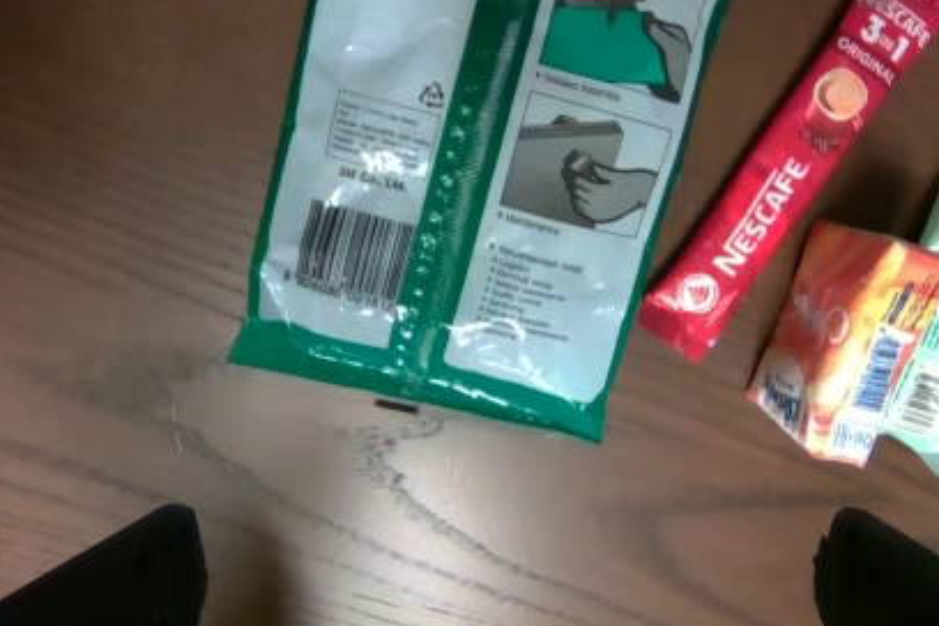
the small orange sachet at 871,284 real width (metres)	0.045
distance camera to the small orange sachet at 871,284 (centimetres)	23.2
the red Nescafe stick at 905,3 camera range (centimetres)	25.2
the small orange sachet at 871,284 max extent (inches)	2.8
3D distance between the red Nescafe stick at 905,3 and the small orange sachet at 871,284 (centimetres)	10.0
